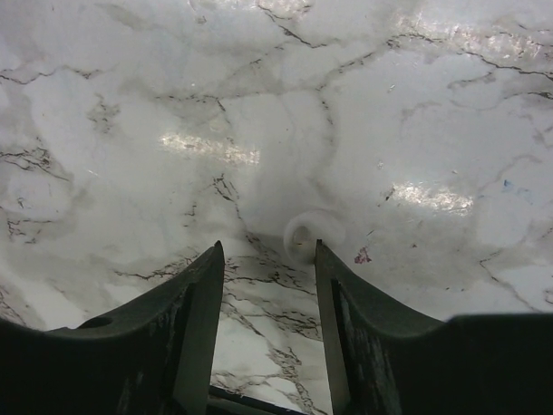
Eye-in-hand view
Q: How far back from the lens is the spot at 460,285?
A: 16 cm
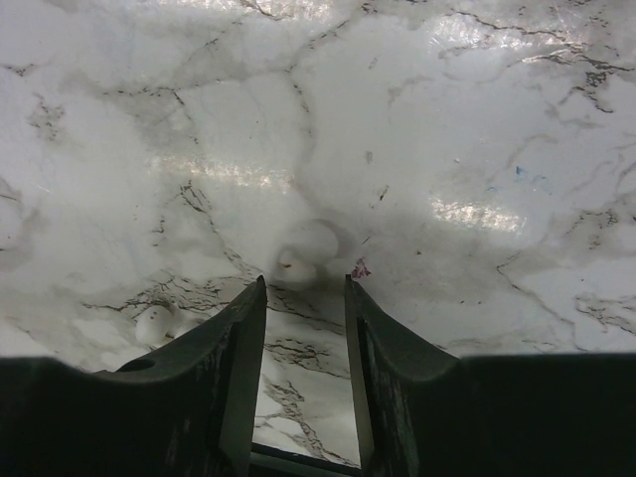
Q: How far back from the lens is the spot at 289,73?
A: 13 cm
